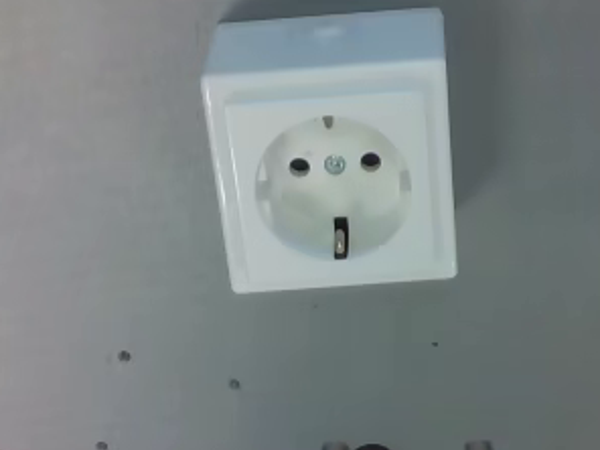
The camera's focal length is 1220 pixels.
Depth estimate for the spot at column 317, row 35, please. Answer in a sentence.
The depth is 32.8 centimetres.
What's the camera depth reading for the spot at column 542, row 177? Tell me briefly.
Somewhere near 36.0 centimetres.
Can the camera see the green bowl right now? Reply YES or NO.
NO
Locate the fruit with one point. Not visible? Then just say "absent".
absent
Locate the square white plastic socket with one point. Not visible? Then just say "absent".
column 331, row 151
